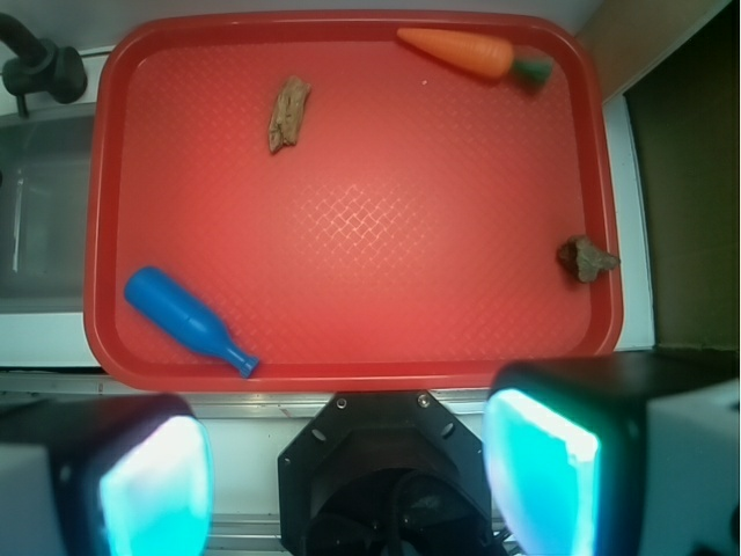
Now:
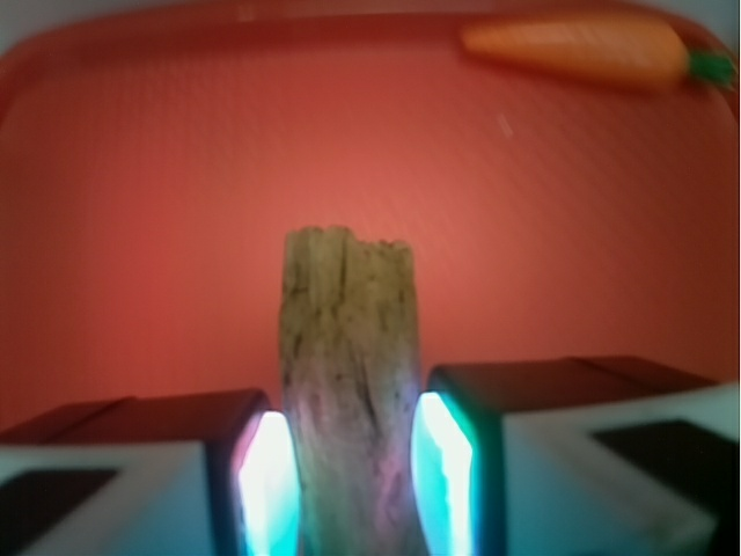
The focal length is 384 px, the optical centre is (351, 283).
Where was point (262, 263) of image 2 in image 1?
[297, 152]
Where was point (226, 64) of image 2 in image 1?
[279, 49]
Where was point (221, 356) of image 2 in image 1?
[272, 203]
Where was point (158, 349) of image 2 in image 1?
[233, 200]
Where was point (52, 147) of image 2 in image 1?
[172, 87]
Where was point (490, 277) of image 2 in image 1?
[421, 162]
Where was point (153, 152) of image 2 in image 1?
[236, 92]
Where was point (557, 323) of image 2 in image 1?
[458, 188]
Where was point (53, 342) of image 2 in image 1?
[165, 197]
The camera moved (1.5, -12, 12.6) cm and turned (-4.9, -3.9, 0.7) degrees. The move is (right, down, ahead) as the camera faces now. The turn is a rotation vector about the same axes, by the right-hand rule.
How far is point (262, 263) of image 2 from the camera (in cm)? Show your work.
Match in image 1: (297, 152)
Lens distortion: small
With the camera's turn undone = (297, 152) rotated by (4.9, 3.9, -0.7) degrees = (320, 116)
Parallax in y = 116 - 263 = -147 px
Pixels from centre = 116 - 283 = -167 px
Depth = (focal length * move down - pixels from centre * move ahead) / parallax = (384 * (-12) - (-167) * 12.6) / (-147) = (-4608 - (-2104.2)) / (-147) = -2503.8 / (-147) = 17.0 cm
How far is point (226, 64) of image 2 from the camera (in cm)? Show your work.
Match in image 1: (279, 49)
Lens distortion: too large to triangulate
Depth ~ 16.7 cm
